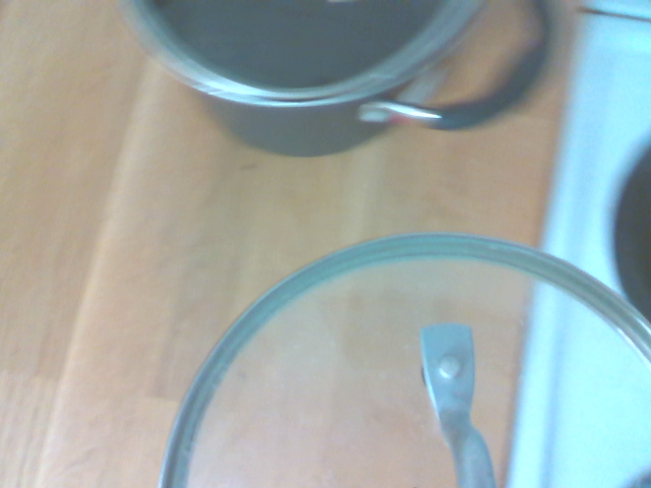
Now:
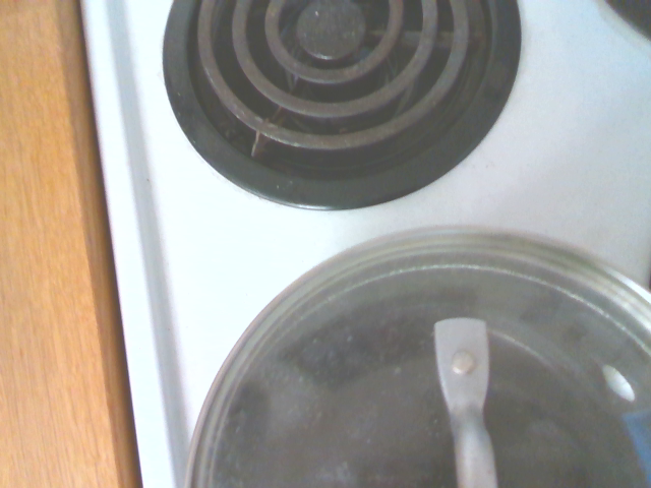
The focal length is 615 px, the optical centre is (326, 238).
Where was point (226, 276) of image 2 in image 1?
[613, 409]
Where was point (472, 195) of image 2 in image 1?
out of view
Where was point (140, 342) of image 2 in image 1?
[527, 439]
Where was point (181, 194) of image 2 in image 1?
[590, 322]
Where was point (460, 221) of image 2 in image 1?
out of view
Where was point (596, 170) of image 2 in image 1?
out of view
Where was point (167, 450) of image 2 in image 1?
out of view
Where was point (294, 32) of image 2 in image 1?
out of view
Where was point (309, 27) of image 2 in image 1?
out of view
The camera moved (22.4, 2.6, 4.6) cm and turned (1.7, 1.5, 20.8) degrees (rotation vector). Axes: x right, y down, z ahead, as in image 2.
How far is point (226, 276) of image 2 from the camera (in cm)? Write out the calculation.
In image 1: (613, 409)
Lens distortion: small
With the camera's turn undone = (613, 409) rotated by (-1.7, -1.5, -20.8) degrees = (640, 316)
Shift in x = 640 - 226 = 414 px
Pixels from centre = 640 - 326 = 314 px
Depth = (focal length * move right - pixels from centre * move ahead) / shift = (615 * 22.4 - 314 * 4.6) / 414 = (13776 - 1444.4) / 414 = 12331.6 / 414 = 29.8 cm
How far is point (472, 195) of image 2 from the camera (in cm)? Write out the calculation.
In image 1: out of view, so can't triangulate
Depth by eye: about 29.9 cm
